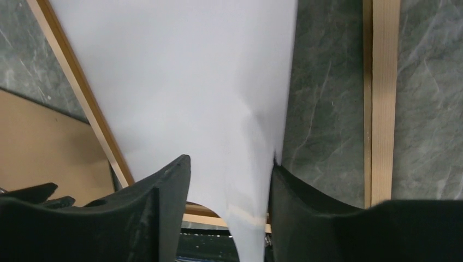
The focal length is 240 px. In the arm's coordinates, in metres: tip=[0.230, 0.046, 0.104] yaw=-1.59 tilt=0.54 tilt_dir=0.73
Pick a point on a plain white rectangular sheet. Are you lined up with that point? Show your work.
Plain white rectangular sheet: at (184, 59)
Spot straight below the gripper: (265, 109)
Offset right in the image ≈ -0.082 m
Offset up in the image ≈ 0.039 m
Image right, in the arm's axes = (cos(yaw), sin(yaw)) = (cos(-1.59), sin(-1.59)) = (-0.019, -1.000)
Image up, in the arm's axes = (-sin(yaw), cos(yaw)) = (1.000, -0.019)
Move = offset right × image right + offset up × image up = -0.082 × (-0.019, -1.000) + 0.039 × (1.000, -0.019) = (0.041, 0.081) m
Goal = tip + move = (0.230, 0.046) + (0.041, 0.081) = (0.271, 0.127) m
Distance to move = √(0.041² + 0.081²) = 0.091 m
Lined up (within 0.02 m)? 0.091 ≥ 0.02, so no
